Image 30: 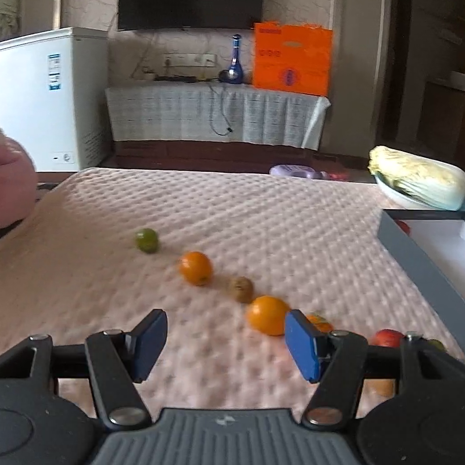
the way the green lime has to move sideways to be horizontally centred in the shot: right.
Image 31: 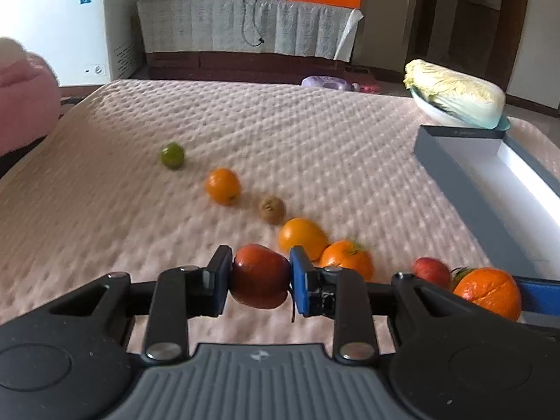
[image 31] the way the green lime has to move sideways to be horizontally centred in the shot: right.
